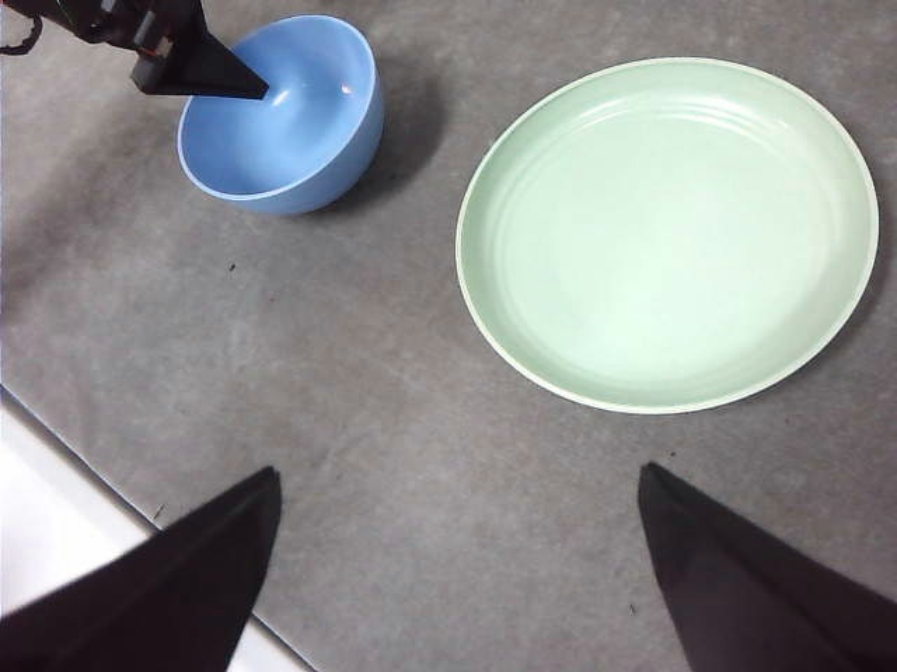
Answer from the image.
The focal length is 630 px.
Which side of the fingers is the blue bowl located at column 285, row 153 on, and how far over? left 12.0 cm
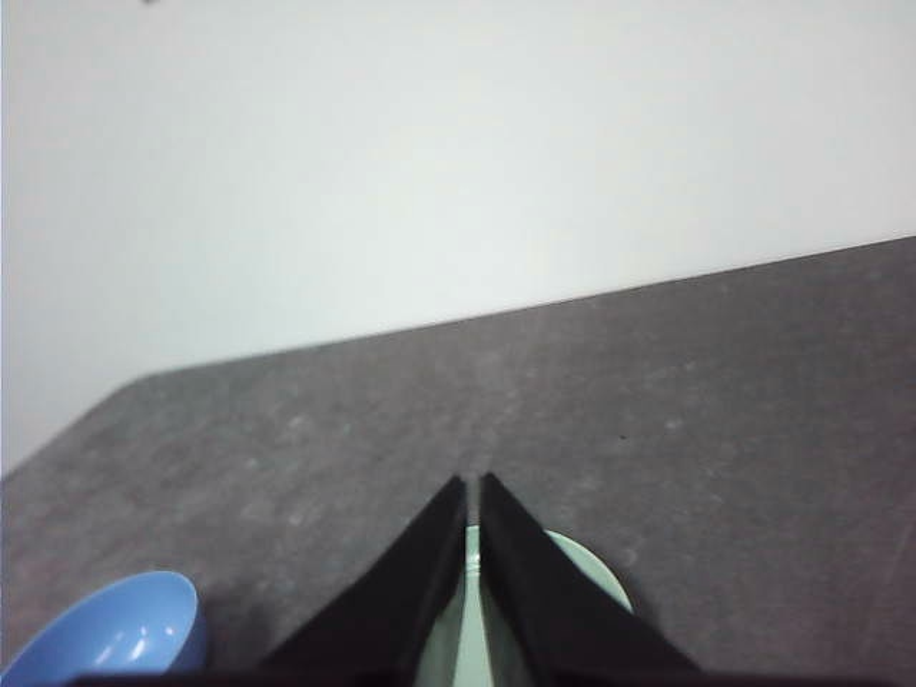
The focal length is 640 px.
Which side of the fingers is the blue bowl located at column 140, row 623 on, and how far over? left 23.5 cm
